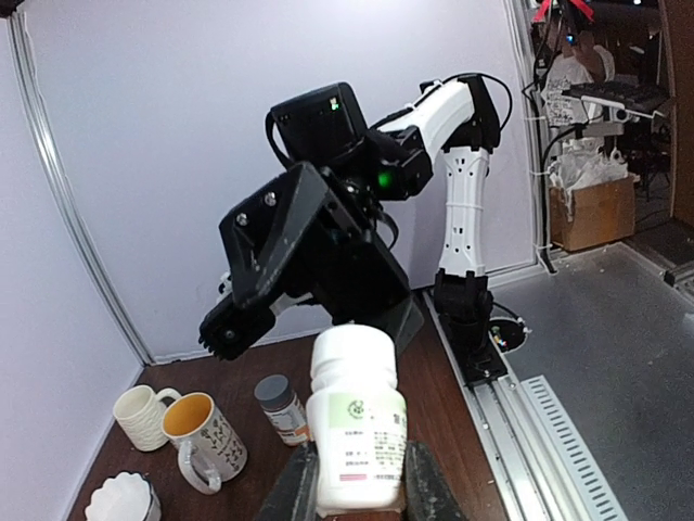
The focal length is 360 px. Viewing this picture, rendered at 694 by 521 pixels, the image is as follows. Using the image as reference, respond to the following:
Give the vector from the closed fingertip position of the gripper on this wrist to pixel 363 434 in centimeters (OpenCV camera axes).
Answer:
(0.1, -1.4, -1.1)

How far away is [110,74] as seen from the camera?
22.16 inches

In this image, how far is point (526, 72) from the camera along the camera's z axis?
1.925 feet

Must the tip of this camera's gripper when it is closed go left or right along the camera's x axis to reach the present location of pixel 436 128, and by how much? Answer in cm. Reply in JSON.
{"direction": "right", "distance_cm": 8.7}

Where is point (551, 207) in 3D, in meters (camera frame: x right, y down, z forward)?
(0.430, -0.141, 0.722)

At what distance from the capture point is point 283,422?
0.47m

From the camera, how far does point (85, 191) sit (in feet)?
2.18

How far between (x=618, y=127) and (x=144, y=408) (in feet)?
3.57

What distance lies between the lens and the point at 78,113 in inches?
23.18

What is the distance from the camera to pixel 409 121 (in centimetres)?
36.1

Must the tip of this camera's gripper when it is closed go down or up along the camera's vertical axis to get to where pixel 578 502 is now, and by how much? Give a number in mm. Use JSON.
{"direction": "down", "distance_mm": 211}

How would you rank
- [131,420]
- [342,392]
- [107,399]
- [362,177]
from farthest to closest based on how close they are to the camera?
[107,399], [131,420], [362,177], [342,392]

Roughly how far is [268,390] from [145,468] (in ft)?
1.01

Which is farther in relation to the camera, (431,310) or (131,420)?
(431,310)

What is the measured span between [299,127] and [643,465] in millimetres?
523

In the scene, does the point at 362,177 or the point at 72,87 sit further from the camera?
the point at 72,87

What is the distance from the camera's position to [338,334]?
0.10 metres

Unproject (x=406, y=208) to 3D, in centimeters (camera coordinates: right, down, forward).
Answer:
(9.9, -12.6, 72.3)

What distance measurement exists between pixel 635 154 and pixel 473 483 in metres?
3.95

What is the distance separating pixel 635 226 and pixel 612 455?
2.205ft

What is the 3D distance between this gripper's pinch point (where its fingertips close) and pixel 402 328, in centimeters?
12.1

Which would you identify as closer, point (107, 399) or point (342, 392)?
point (342, 392)

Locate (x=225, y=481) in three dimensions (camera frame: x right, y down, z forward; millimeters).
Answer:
(-197, 313, 461)

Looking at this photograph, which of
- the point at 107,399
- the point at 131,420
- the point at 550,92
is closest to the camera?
the point at 131,420

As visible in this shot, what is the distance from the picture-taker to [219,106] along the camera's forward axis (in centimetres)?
61.7

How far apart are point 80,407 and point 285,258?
74.0 centimetres

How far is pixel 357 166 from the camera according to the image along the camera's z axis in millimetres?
291
